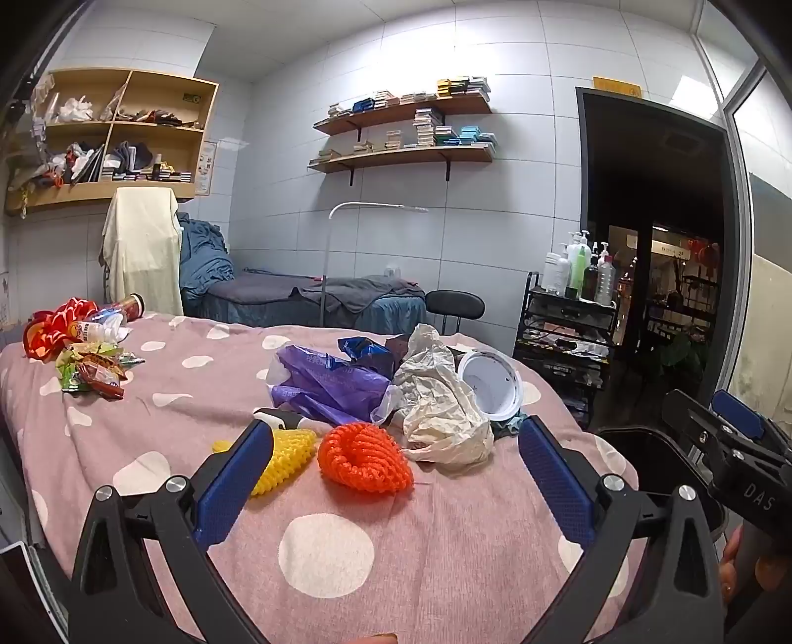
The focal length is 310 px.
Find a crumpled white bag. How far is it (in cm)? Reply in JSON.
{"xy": [438, 411], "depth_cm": 30.2}
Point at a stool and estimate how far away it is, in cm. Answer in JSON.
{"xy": [456, 305], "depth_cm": 151.6}
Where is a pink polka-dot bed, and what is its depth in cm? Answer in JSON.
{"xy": [327, 555], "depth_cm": 15.4}
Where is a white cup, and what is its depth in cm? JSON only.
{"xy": [490, 382], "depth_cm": 38.2}
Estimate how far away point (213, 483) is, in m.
0.068
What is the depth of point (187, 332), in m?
0.675
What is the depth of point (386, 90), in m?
1.389
